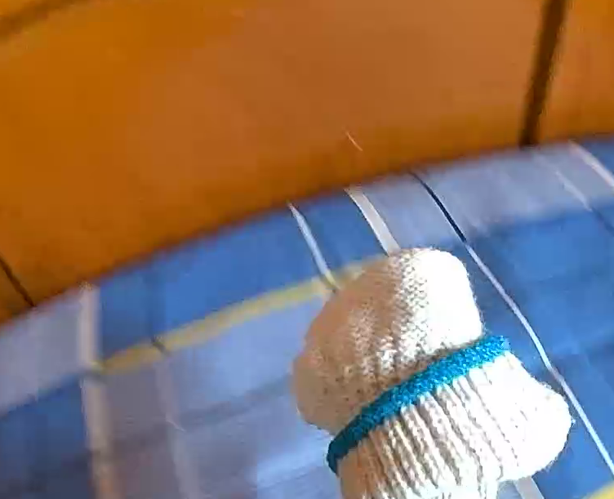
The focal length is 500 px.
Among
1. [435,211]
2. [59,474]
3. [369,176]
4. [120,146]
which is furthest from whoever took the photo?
[369,176]

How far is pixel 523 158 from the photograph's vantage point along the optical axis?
1.118 feet

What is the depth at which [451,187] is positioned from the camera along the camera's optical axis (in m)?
0.322

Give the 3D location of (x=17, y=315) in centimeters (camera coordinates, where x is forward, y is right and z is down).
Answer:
(31.1, -20.6, 3.1)

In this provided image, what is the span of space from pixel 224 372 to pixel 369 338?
0.146 metres

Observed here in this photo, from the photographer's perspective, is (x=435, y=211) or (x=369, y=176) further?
(x=369, y=176)

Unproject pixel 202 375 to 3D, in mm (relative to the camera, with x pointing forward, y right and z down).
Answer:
(238, -53, 59)

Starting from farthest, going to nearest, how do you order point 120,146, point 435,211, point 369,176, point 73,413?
point 369,176
point 435,211
point 120,146
point 73,413

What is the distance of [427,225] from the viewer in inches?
11.70

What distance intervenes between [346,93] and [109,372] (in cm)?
20.5

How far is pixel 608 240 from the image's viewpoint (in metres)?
0.273

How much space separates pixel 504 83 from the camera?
319 mm

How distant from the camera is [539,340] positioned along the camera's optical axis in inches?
8.95

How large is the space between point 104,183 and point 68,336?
91 millimetres

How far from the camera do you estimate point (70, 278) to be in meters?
0.317

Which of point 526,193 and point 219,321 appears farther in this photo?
point 526,193

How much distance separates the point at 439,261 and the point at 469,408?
0.125ft

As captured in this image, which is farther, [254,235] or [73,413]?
[254,235]

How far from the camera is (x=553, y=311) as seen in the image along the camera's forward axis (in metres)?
0.239

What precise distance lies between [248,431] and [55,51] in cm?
21.3

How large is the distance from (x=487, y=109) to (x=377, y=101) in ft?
0.275

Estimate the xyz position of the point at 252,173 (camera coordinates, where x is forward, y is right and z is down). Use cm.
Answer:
(31.5, -3.5, -4.9)

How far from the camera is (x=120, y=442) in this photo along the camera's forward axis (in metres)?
0.217
